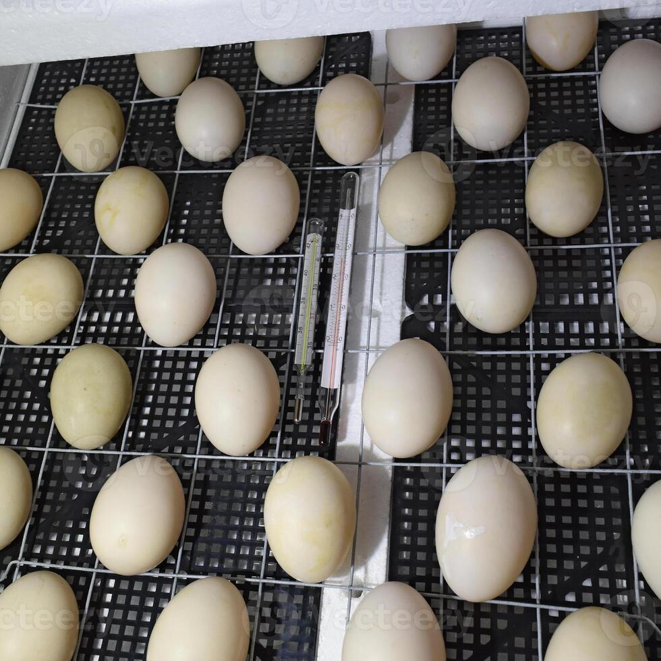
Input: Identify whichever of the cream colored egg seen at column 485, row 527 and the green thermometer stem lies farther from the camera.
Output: the green thermometer stem
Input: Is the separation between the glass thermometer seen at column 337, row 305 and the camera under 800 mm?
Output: yes
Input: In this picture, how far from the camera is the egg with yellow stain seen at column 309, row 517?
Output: about 462 mm
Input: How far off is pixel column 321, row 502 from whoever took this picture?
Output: about 465 mm
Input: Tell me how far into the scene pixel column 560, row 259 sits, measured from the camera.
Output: about 530 mm
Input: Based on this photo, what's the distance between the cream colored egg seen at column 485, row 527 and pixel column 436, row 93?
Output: about 260 mm
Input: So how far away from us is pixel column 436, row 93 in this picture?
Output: about 583 mm
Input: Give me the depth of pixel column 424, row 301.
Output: about 535 mm
